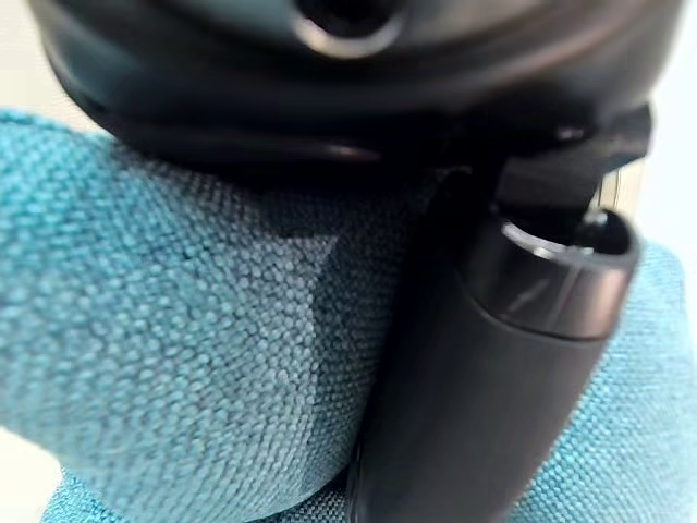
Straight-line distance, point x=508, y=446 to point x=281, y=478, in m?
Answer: Straight line: 0.042 m.
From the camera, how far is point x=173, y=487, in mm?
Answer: Looks like 55 mm.
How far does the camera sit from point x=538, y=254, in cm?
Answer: I'd say 4.6 cm.
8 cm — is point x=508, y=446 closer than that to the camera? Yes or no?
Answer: Yes
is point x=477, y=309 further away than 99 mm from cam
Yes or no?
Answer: No
